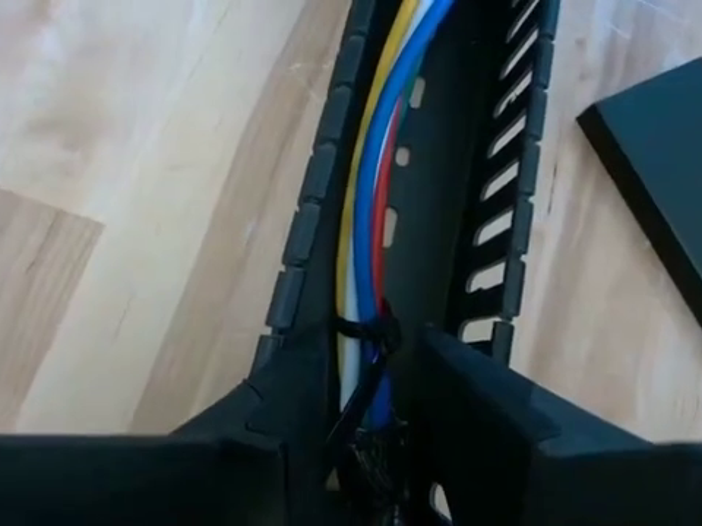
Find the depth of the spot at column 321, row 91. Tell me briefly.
I'd estimate 14.9cm.
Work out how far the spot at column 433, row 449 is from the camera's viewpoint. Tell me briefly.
10.0cm from the camera.
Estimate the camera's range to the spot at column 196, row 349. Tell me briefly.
12.3cm from the camera.
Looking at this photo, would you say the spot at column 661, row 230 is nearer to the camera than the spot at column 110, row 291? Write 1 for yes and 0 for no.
0
